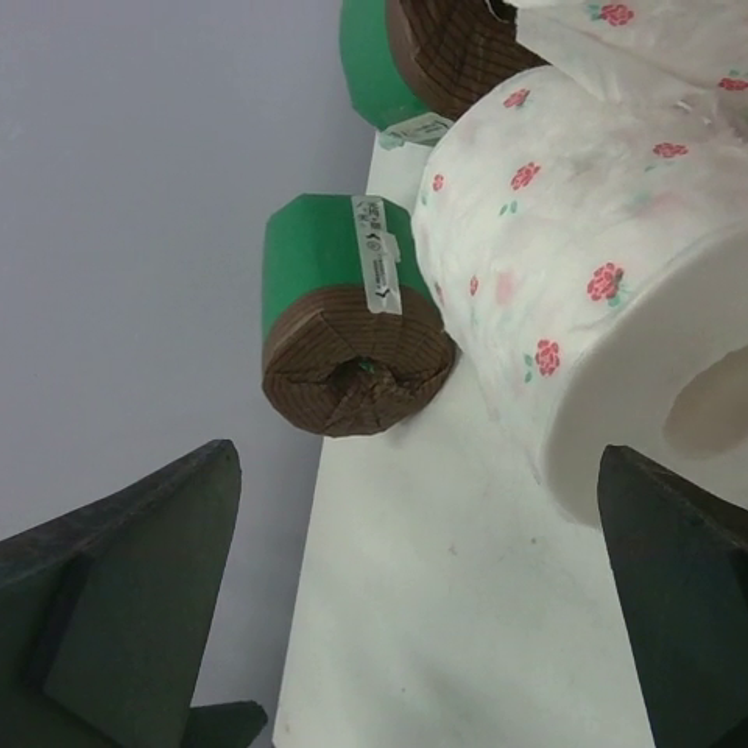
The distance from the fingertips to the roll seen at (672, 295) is 7 centimetres.
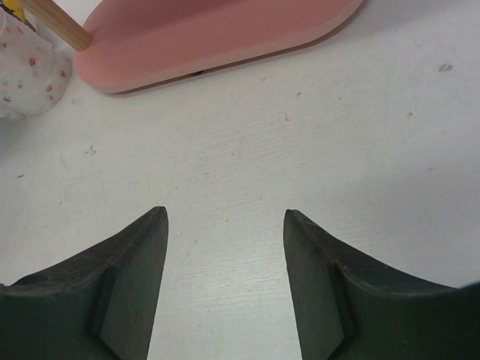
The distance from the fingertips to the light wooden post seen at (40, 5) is 41 centimetres.
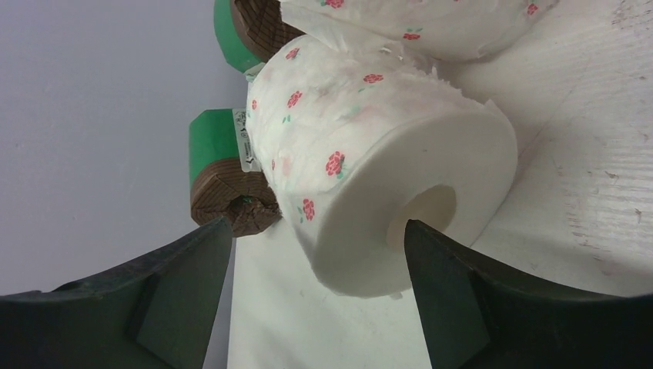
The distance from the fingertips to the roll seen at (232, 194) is 22 centimetres.
